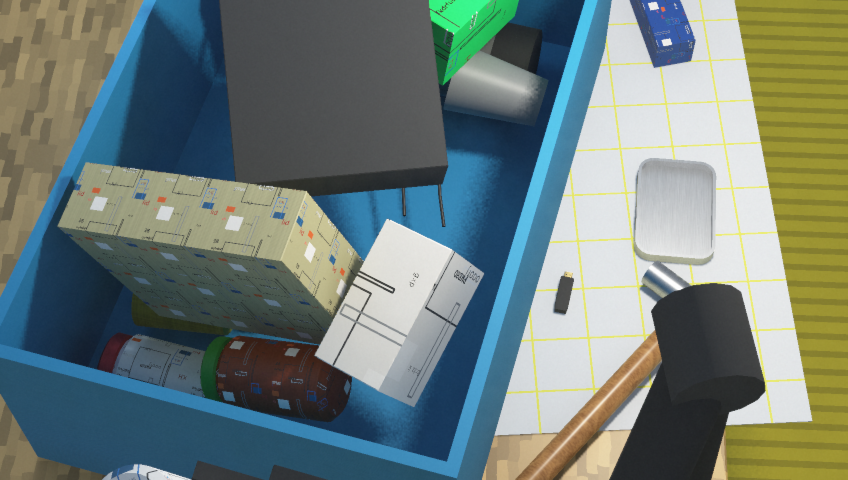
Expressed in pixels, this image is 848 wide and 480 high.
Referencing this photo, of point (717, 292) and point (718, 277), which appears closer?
point (717, 292)

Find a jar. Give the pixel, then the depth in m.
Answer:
(273, 378), 1.301 m

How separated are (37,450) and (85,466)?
0.046 m

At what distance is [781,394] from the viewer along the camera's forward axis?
144.2 cm

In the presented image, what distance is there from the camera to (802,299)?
8.342 ft

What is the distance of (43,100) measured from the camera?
64.04 inches

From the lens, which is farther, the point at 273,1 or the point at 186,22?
the point at 186,22

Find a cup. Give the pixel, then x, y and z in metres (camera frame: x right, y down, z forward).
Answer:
(496,90), at (0.070, -0.144, 1.486)

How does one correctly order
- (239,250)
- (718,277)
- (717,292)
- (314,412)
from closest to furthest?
(717,292)
(239,250)
(314,412)
(718,277)

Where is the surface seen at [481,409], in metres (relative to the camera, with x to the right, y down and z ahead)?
(0.046, 0.136, 1.235)

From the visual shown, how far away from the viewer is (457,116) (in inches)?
63.14

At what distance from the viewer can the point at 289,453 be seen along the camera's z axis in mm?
1226

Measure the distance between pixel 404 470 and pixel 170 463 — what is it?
25.0 centimetres

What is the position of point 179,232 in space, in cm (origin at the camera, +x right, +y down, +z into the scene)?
(-19.5, -0.6, 123.0)

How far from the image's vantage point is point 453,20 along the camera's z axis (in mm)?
1414

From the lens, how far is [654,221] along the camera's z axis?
153.6cm

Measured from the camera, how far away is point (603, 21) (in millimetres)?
1536

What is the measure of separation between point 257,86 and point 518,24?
0.410 meters

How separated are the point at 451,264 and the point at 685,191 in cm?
39.6
